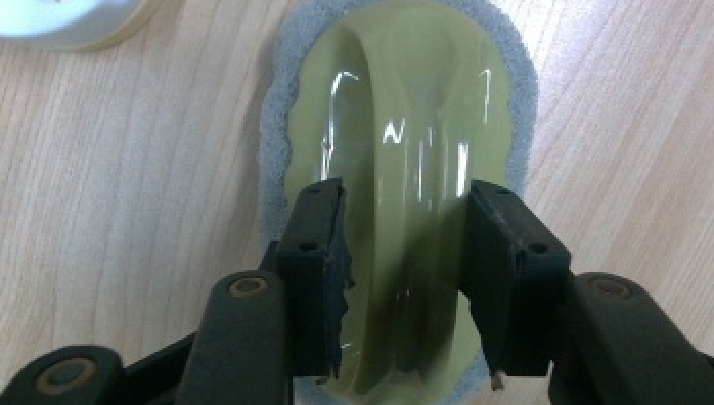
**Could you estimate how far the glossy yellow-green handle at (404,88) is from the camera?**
0.090m

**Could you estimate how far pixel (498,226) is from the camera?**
0.081m

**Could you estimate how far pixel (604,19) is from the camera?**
0.144m

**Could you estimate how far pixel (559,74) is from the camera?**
0.147m

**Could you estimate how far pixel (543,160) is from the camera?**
0.152m

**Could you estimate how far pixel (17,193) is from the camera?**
0.146m

